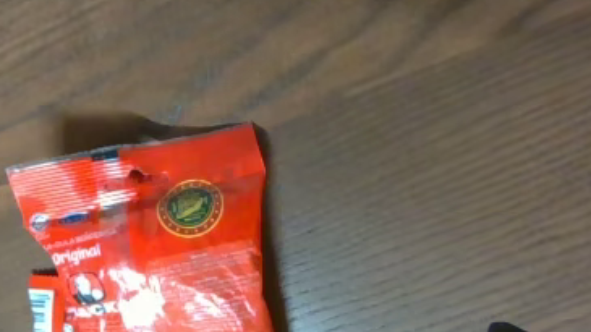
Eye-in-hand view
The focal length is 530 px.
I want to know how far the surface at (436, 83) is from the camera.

24.2 cm

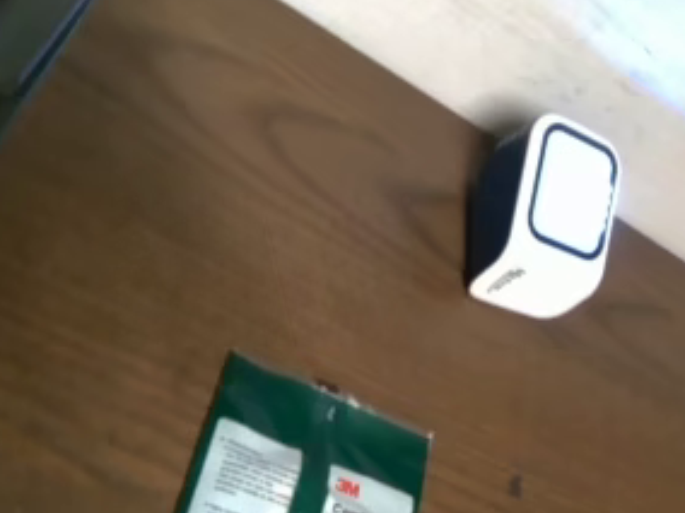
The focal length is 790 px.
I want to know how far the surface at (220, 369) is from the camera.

44.0 cm

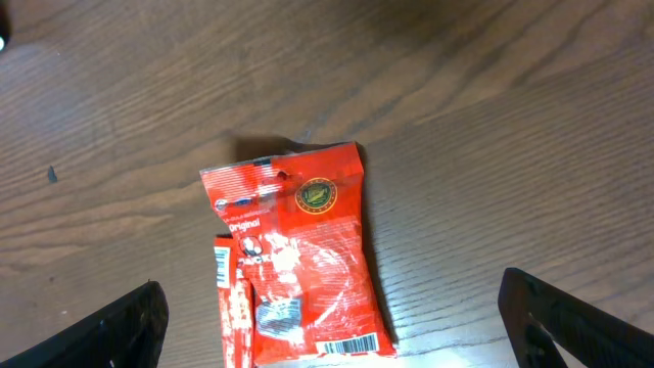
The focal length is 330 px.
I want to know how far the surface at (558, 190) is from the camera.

21.8 cm

